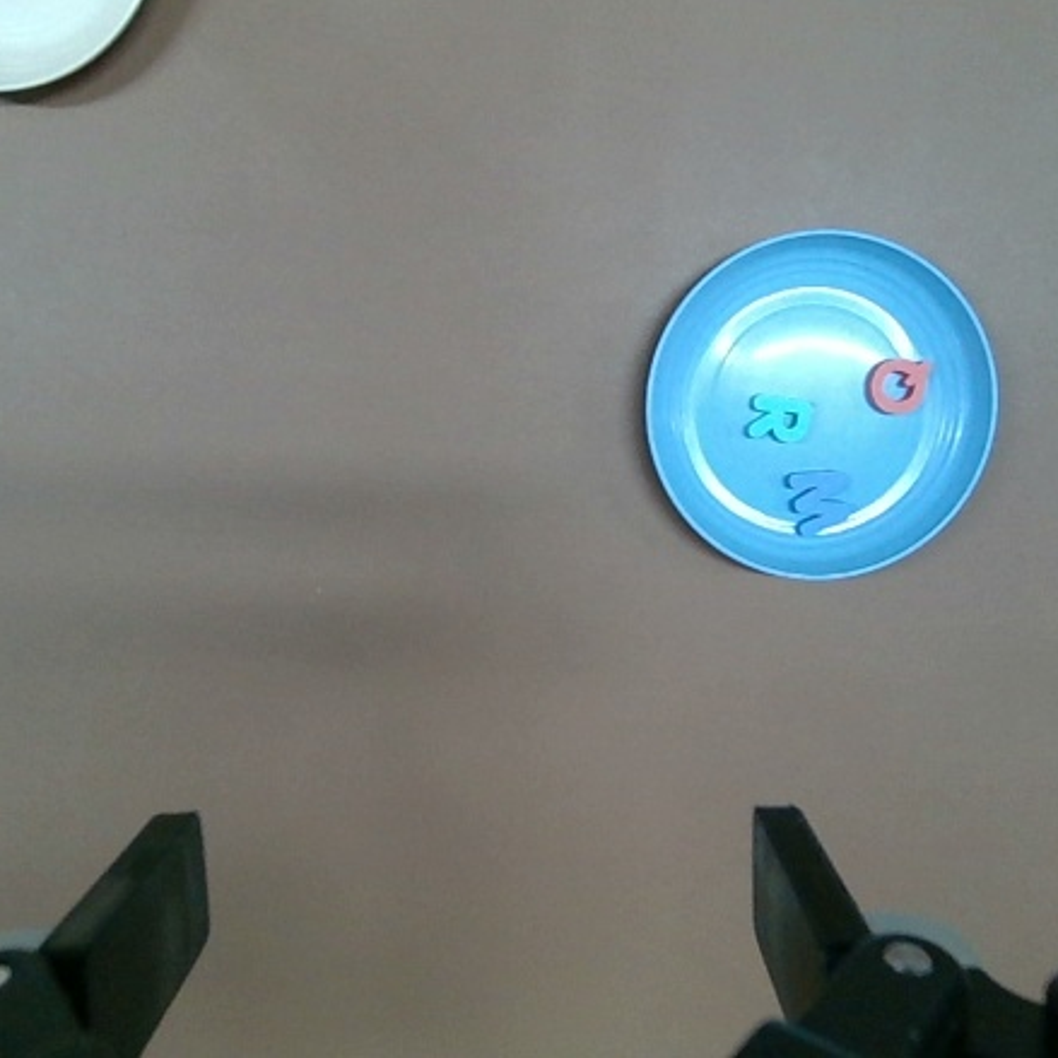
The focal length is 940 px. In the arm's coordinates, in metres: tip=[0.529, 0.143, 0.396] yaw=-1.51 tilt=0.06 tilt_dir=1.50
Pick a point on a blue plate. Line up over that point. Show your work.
Blue plate: pixel (823, 381)
Spot straight below the gripper: (557, 510)
Gap right in the image ≈ 0.156 m
Gap up in the image ≈ 0.075 m
Image right, in the arm's axes = (cos(yaw), sin(yaw)) = (cos(-1.51), sin(-1.51)) = (0.061, -0.998)
Image up, in the arm's axes = (-sin(yaw), cos(yaw)) = (0.998, 0.061)
Move = gap right · image right + gap up · image up = 0.156 · (0.061, -0.998) + 0.075 · (0.998, 0.061) = (0.084, -0.151) m
Goal = tip + move = (0.529, 0.143) + (0.084, -0.151) = (0.613, -0.008) m
Distance to move = √(0.084² + (-0.151)²) = 0.173 m
Already lined up (within 0.02 m)? 0.173 ≥ 0.02, so no
